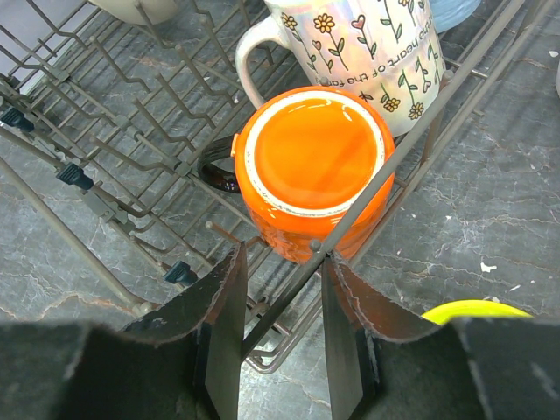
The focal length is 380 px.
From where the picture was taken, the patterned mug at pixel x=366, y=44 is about eight inches away.
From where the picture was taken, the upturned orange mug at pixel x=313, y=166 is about eight inches away.
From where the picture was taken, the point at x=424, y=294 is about eleven inches away.
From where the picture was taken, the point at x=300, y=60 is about nine inches away.
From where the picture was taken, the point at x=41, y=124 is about sixteen inches away.
